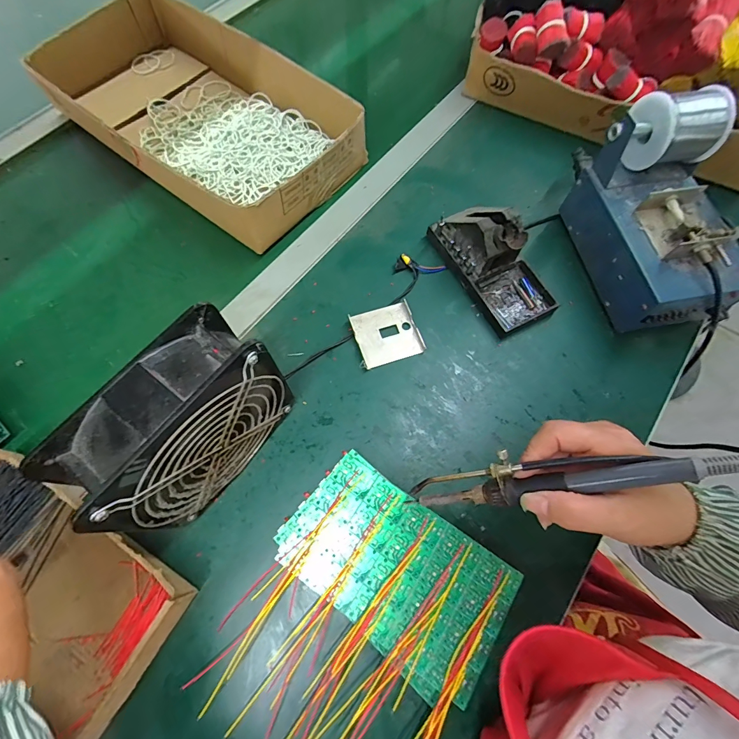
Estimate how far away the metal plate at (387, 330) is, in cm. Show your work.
Endpoints: (357, 345), (417, 327)
Real span ~ 6.8 cm
Span in pixels = sqrt((417 - 357)**2 + (345 - 327)**2) = 63 px
Focal length ~ 370 px
Depth = focal length * real span / span in pixels = 370 * 6.8 / 63 = 39.9 cm
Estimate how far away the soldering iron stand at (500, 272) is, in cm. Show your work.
Endpoints: (465, 209), (524, 327)
Real span ~ 14.6 cm
Span in pixels = sqrt((524 - 465)**2 + (327 - 209)**2) = 132 px
Depth = focal length * real span / span in pixels = 370 * 14.6 / 132 = 40.9 cm
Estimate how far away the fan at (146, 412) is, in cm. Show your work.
Endpoints: (73, 526), (267, 349)
Real span ~ 20.9 cm
Span in pixels = sqrt((267 - 73)**2 + (526 - 349)**2) = 263 px
Depth = focal length * real span / span in pixels = 370 * 20.9 / 263 = 29.4 cm
